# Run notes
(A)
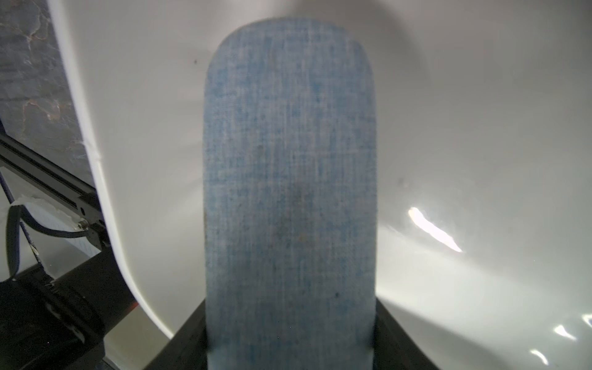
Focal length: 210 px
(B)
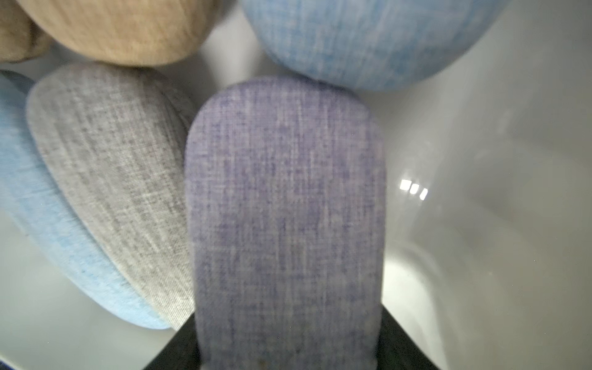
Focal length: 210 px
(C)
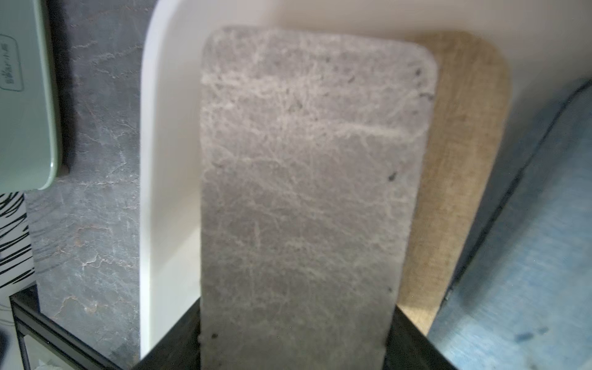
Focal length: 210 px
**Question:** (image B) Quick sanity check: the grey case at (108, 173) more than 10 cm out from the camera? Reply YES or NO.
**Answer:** NO

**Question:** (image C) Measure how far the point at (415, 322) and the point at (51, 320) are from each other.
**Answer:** Roughly 50.5 cm.

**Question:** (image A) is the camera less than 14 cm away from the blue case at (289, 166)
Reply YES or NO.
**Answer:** YES

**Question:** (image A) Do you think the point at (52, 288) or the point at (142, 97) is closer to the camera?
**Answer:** It looks like the point at (142, 97) is nearer.

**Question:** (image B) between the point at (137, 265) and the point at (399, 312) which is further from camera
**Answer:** The point at (399, 312), I'd say.

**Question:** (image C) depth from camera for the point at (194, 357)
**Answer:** Somewhere near 7.6 cm.

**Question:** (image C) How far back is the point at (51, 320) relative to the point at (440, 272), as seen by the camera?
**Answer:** My estimate is 22.7 cm.

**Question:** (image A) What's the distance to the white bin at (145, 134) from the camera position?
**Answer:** 9.2 cm or so.

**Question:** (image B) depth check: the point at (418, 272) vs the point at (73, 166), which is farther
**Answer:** The point at (418, 272) lies farther out.

